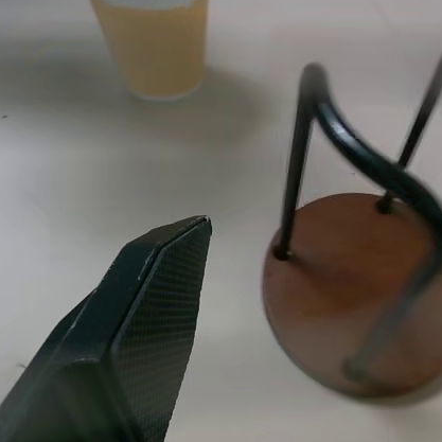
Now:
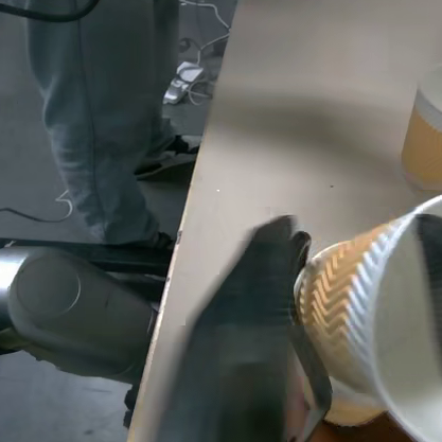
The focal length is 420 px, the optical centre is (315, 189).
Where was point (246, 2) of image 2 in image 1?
out of view
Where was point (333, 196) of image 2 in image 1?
[20, 126]
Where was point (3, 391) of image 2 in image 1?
out of view
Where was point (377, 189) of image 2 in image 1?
[92, 109]
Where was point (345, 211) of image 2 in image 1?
[34, 142]
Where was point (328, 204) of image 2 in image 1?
[9, 136]
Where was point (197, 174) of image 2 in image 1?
out of view
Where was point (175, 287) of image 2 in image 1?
out of view
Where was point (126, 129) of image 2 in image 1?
out of view
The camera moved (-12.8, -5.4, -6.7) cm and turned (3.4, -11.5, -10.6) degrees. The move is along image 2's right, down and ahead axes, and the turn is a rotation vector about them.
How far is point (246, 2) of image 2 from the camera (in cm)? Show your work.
Same point in image 1: out of view, so can't triangulate
Depth by eye ≈ 50.3 cm
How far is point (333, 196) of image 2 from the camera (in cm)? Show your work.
Same point in image 1: (20, 126)
Lens distortion: too large to triangulate
Depth by eye ≈ 34.1 cm
